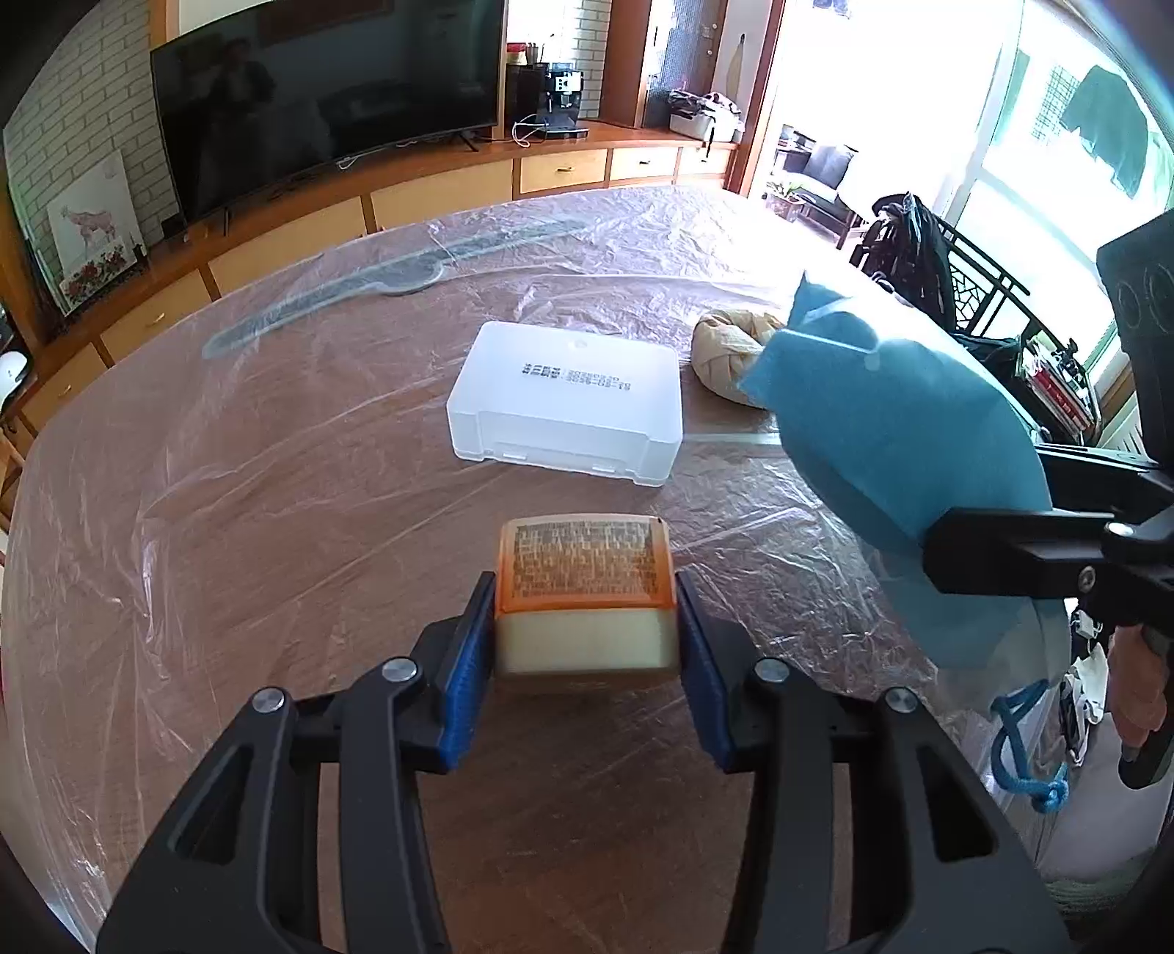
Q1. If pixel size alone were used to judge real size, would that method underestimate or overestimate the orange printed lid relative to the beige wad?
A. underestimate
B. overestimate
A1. B

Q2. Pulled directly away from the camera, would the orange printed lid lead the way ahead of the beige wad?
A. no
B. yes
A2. A

